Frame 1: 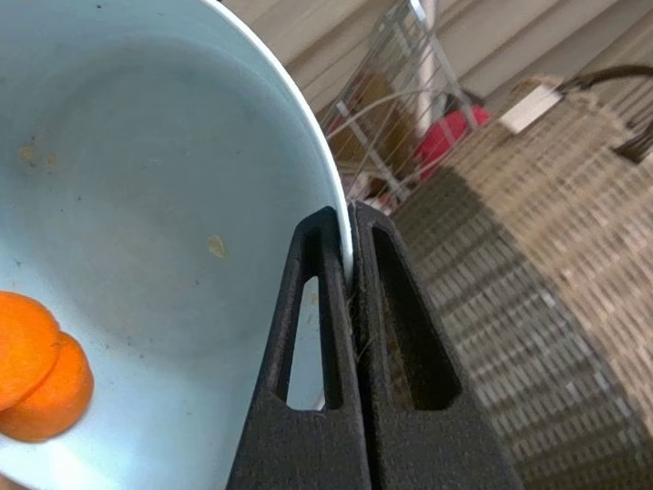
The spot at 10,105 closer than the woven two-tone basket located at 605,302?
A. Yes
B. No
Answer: A.
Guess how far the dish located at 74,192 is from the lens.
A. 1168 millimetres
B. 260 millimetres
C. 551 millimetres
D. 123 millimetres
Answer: B.
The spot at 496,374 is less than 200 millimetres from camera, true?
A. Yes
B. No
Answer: B.
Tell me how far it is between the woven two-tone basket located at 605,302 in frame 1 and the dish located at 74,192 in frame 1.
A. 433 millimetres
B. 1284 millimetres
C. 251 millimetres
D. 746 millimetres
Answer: A.
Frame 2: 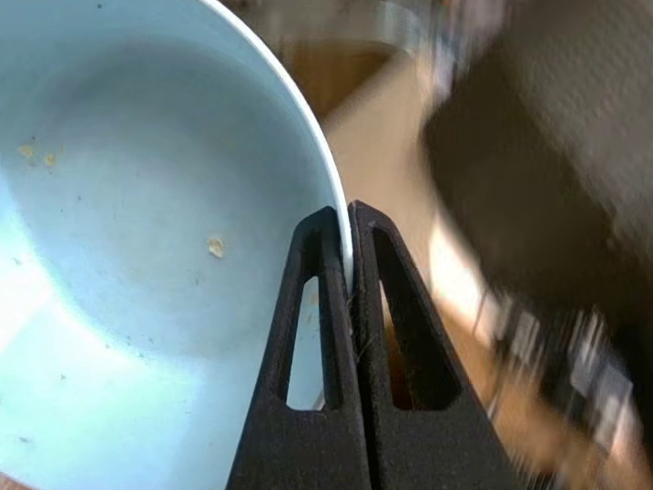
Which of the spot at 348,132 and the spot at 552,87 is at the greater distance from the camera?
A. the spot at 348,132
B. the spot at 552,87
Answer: A.
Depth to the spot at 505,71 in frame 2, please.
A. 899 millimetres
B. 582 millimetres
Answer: B.
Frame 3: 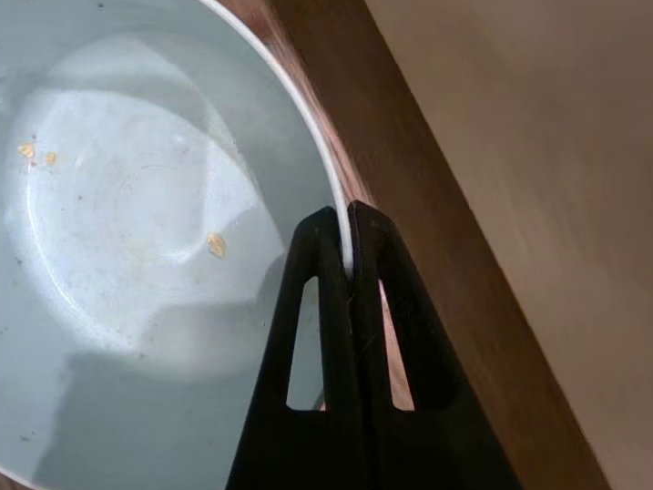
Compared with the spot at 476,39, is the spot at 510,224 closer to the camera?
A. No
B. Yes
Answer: A.
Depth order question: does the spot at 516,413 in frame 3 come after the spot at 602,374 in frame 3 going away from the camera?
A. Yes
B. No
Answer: A.
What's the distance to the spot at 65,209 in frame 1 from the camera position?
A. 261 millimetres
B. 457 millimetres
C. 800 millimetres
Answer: A.
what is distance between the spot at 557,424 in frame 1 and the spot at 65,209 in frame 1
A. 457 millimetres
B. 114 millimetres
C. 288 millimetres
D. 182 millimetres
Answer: A.
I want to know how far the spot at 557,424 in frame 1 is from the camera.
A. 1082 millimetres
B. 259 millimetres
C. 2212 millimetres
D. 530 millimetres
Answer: D.
